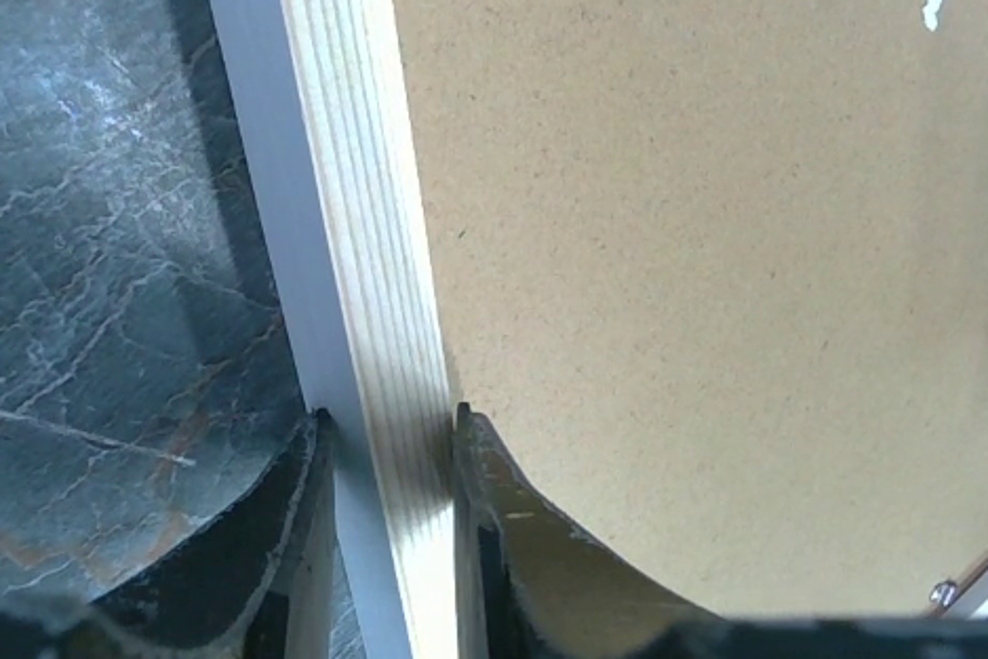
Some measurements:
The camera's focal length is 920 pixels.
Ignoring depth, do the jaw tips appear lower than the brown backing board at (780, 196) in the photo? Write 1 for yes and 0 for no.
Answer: 1
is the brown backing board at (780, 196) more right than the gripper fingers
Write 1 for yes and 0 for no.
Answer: 1
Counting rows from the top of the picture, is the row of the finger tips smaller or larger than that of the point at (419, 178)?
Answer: larger
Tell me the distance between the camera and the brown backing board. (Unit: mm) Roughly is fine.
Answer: 196 mm
